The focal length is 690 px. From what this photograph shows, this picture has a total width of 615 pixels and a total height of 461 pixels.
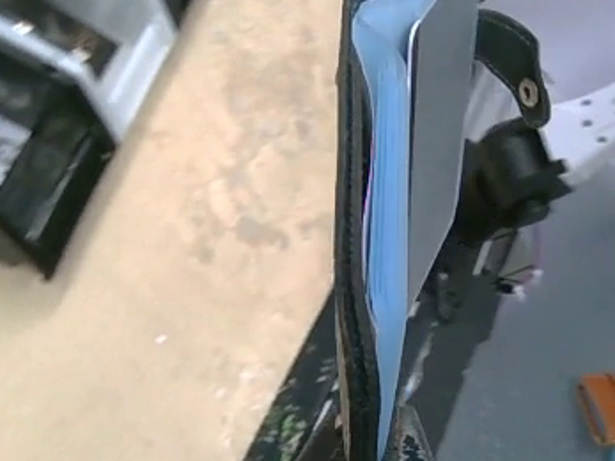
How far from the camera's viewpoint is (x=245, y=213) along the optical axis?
600 millimetres

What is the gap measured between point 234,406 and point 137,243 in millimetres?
143

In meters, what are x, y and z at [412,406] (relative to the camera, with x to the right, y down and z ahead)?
(0.089, 0.152, 0.579)

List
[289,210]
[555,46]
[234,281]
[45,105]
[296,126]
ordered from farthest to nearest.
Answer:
[555,46] → [296,126] → [289,210] → [234,281] → [45,105]

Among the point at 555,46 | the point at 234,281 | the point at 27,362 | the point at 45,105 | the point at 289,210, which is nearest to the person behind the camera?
the point at 27,362

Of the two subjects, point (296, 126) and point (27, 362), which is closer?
point (27, 362)

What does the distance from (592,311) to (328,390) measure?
13.96 inches

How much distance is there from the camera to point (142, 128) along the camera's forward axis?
59.0cm

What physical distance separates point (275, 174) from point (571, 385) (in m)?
0.370

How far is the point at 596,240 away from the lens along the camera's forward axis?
2.620 feet

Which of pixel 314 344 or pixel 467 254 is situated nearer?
pixel 314 344

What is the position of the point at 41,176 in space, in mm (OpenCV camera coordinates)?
(-185, -36, 526)

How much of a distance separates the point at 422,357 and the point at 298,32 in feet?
1.127

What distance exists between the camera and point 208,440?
50.4 cm

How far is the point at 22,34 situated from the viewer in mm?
486

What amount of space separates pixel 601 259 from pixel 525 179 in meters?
0.278

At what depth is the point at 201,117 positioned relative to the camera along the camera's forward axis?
620mm

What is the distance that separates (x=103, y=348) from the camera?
1.643 ft

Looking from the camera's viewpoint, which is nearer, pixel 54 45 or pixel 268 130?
pixel 54 45

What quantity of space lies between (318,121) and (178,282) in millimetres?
225

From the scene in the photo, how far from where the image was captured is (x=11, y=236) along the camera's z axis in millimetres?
444

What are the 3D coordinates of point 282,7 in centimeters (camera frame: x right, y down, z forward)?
(-2.2, -21.8, 72.1)

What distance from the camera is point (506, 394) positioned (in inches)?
25.02
